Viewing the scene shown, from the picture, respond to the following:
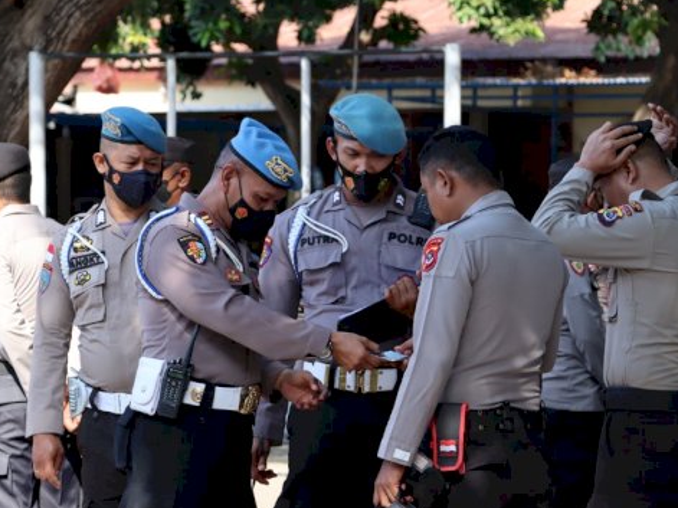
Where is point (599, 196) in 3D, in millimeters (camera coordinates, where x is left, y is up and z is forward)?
(-996, 220, 11436)

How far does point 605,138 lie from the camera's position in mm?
9833

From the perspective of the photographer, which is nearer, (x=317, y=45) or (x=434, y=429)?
(x=434, y=429)

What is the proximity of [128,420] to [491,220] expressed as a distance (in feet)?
4.41

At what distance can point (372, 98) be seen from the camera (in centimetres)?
1072

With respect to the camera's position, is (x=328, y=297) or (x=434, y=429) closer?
(x=434, y=429)

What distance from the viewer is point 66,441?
11.6 m

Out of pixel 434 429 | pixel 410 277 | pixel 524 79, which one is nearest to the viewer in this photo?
pixel 434 429

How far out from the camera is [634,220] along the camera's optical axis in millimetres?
9519

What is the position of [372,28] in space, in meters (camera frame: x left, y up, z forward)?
(-0.46, 3.11, 41.17)

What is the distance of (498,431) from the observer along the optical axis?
884cm

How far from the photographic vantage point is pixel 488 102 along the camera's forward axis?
45.5m

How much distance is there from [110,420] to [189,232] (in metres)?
0.86

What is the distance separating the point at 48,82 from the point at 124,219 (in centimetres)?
1360

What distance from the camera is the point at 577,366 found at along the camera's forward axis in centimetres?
1281

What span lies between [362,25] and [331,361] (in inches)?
1192

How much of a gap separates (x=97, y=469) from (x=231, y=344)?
2.30 feet

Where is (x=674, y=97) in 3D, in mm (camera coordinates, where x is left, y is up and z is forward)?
(-3150, 1473, 28077)

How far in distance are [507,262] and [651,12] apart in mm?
29849

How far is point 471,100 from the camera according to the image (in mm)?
45407

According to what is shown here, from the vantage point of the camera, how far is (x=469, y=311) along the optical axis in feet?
28.7

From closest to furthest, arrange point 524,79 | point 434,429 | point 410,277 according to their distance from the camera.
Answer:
point 434,429 < point 410,277 < point 524,79

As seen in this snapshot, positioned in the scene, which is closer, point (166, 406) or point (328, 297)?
point (166, 406)
